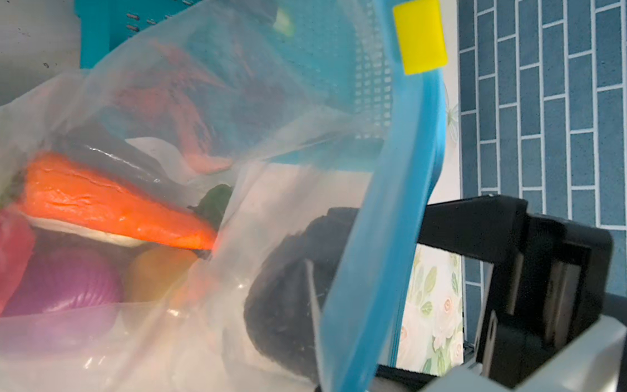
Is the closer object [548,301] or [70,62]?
[548,301]

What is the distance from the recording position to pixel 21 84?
0.901 ft

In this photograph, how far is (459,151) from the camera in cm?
79.3

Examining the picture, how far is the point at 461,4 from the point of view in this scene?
77.4 cm

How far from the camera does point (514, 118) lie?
0.710m

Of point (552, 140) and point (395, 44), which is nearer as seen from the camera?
point (395, 44)

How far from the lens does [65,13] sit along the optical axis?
29.0cm

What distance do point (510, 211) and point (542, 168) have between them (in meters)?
0.674

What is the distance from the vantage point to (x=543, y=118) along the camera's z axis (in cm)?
67.3

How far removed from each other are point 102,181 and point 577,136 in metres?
0.722

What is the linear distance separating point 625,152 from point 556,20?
0.820 ft

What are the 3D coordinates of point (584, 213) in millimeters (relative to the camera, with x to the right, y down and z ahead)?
(477, 29, 631)

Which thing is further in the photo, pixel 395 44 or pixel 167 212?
pixel 167 212

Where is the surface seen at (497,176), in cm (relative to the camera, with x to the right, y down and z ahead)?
(37.4, -3.5, 74.0)

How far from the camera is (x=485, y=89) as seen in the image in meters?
0.748

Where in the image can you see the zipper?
[395,176]

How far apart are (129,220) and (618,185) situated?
714 mm

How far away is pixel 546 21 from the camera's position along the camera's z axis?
2.164 ft
